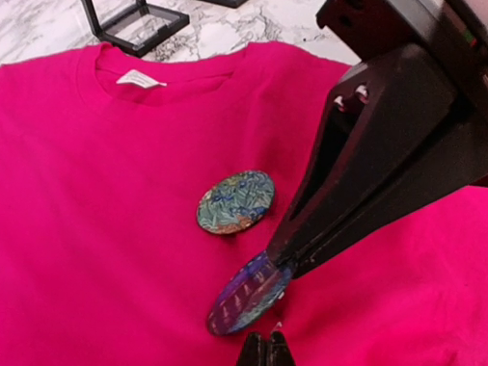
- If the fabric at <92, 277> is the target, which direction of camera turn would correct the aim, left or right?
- left
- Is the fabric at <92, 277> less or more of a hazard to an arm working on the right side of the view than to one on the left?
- less
